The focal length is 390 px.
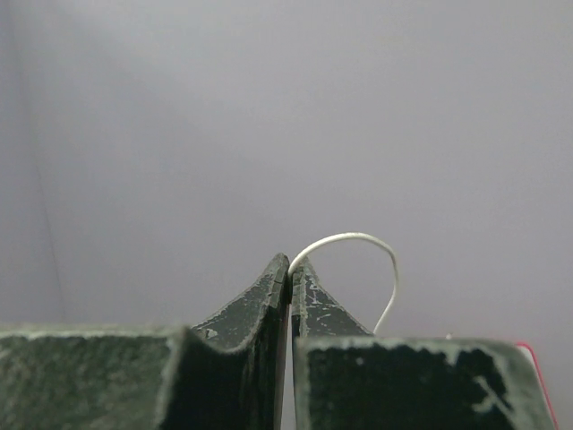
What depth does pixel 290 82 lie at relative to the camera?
1.801 feet

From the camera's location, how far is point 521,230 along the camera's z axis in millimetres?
663

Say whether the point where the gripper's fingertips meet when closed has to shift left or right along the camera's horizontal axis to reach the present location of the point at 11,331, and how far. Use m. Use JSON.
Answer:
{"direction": "left", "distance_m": 0.028}

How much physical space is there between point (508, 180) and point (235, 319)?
2.201ft

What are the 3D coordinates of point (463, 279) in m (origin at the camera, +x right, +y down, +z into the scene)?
(0.325, 0.119, 0.689)

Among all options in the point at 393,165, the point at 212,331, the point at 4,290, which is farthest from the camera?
the point at 393,165

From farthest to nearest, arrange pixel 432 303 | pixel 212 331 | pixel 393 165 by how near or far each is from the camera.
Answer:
pixel 432 303 → pixel 393 165 → pixel 212 331

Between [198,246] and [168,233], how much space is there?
50mm

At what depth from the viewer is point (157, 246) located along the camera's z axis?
2.056 feet

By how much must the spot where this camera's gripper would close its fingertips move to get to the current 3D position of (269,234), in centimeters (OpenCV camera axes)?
(-3.0, 1.3, 48.5)

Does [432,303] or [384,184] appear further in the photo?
[432,303]

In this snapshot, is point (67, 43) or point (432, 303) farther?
point (432, 303)

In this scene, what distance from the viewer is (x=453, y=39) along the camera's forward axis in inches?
21.15

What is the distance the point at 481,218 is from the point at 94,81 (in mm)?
635

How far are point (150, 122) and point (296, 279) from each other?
0.50 metres

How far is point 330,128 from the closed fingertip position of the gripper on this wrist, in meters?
0.46

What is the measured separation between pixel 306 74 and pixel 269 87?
5.6 cm

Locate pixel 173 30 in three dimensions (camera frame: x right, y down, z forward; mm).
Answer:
(-148, -243, 516)

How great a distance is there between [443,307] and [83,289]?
628 mm

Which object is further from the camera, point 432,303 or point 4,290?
point 432,303

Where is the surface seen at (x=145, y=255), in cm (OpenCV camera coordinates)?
(-22.5, 6.5, 63.1)

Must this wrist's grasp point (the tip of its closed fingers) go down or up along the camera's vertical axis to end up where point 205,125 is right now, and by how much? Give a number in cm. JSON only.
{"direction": "up", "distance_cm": 14.6}

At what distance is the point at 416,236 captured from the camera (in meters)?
0.66

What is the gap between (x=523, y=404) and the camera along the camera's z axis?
0.097 feet

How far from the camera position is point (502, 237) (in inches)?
26.19

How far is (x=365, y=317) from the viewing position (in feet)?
2.28

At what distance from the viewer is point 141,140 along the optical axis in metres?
0.56
